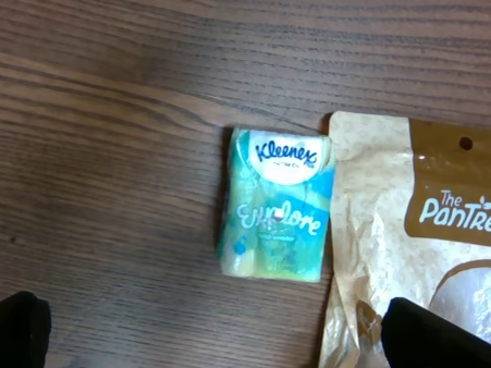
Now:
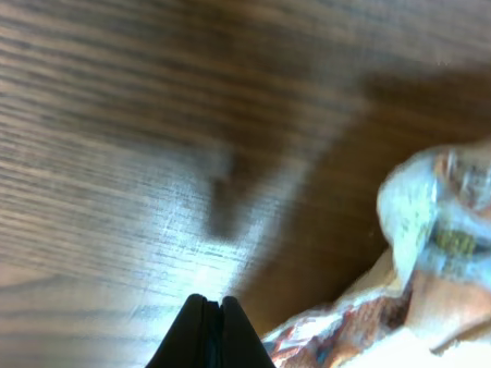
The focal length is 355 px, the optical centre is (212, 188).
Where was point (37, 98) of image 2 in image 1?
[307, 296]
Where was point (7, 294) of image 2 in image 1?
out of view
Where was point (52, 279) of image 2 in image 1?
out of view
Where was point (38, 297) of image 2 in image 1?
out of view
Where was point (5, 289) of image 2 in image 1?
out of view
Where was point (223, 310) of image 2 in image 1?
on the gripper
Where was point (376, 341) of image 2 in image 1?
out of view
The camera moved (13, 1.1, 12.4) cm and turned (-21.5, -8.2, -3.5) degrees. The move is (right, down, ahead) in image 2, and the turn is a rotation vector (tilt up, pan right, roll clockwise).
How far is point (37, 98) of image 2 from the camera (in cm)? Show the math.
Same point in image 1: (307, 296)
Lens distortion: small
Corrected for the turn = (307, 296) rotated by (21.5, 8.2, 3.5) degrees = (356, 168)
Disparity in x = 356 − 37 = 319 px
Pixels from centre = 356 − 212 = 144 px
Depth = (focal length × move right − pixels from centre × move ahead) / disparity = (355 × 13 − 144 × 12.4) / 319 = (4615 − 1785.6) / 319 = 2829.4 / 319 = 8.9 cm
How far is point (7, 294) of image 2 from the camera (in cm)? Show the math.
Same point in image 1: out of view, so can't triangulate
Depth by eye ≈ 12.8 cm
